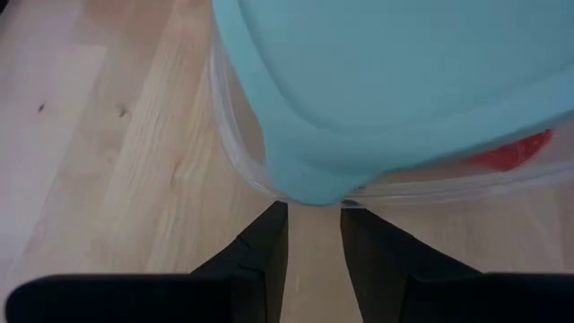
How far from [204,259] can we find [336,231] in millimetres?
77

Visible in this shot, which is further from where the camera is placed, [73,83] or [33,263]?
[73,83]

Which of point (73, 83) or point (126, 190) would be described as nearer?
point (126, 190)

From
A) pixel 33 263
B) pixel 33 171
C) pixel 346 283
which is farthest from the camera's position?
pixel 33 171

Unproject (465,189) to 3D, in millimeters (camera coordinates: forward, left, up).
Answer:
(156, -95, -14)

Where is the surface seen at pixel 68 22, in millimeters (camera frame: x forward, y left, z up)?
(245, 188, 120)

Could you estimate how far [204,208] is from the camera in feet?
0.57

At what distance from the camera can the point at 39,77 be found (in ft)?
0.75

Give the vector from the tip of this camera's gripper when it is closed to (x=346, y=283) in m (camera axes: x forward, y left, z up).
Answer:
(0.040, -0.020, -0.042)

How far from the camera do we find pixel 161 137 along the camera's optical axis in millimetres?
194

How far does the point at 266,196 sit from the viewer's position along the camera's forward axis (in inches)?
6.72

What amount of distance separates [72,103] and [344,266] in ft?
0.74

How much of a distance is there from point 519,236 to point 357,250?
4.44 inches

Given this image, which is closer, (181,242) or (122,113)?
(181,242)

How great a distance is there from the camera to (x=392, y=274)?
65mm

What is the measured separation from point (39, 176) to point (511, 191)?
0.29m

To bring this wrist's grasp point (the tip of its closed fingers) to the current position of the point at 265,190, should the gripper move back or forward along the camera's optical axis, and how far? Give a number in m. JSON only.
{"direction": "forward", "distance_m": 0.062}

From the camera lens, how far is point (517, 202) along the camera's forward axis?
0.493 ft

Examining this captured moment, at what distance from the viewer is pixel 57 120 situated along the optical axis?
0.21 m

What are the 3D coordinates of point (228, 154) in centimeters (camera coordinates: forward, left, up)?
(18.3, 3.8, 0.6)

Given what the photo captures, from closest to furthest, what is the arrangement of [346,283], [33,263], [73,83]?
1. [346,283]
2. [33,263]
3. [73,83]

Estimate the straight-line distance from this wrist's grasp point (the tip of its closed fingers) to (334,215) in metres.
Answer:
0.06

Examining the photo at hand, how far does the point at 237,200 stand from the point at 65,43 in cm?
20.6

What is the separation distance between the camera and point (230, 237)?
0.545 ft

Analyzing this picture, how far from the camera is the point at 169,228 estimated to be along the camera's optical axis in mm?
173

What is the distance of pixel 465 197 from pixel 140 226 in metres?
0.19

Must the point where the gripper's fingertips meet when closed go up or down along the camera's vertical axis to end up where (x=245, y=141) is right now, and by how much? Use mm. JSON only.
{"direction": "up", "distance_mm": 33}
